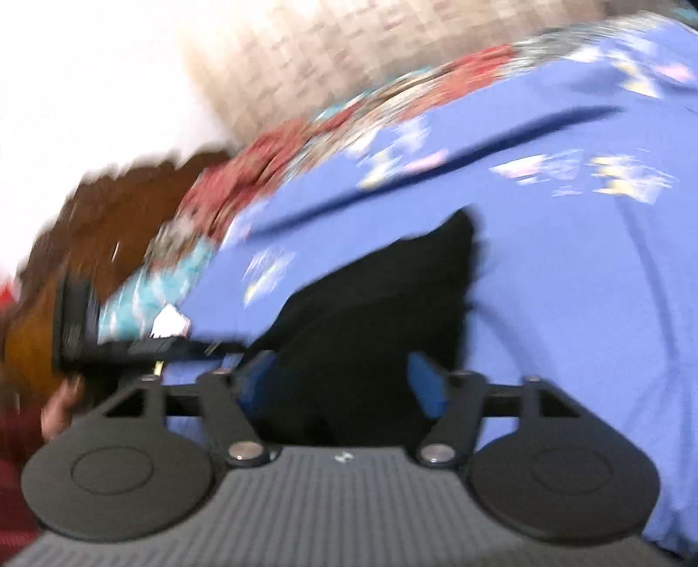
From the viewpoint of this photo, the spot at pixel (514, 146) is 45.2 centimeters away.
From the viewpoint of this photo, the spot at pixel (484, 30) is 86.4 centimeters away.
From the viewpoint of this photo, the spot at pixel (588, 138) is 33.7 centimeters away.
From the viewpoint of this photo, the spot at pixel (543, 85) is 42.9 centimeters away.
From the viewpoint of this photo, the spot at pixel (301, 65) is 121.1 centimeters away.
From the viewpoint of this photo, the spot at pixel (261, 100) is 140.5 centimeters away.
